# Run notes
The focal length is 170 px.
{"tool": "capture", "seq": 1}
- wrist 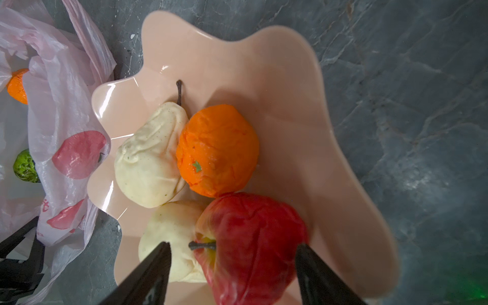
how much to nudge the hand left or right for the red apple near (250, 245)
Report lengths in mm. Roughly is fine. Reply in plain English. Roughly 10 mm right.
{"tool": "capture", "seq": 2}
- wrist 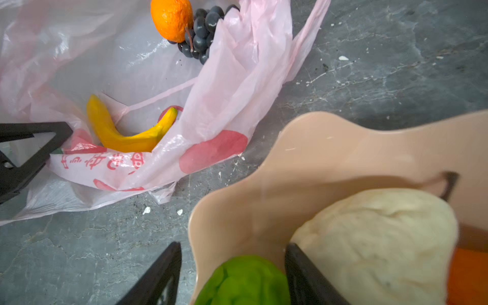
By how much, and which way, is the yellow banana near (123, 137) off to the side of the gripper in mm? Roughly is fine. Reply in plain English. About 152 mm left.
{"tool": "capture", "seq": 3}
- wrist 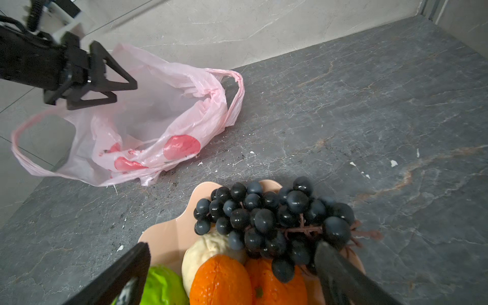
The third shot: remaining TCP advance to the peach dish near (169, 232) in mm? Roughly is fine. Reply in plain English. Roughly 102 mm ahead of the tips.
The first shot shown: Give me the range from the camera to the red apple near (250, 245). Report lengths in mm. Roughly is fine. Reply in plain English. The red apple near (250, 245) sits about 90 mm away.
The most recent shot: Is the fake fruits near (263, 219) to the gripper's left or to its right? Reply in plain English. Right.
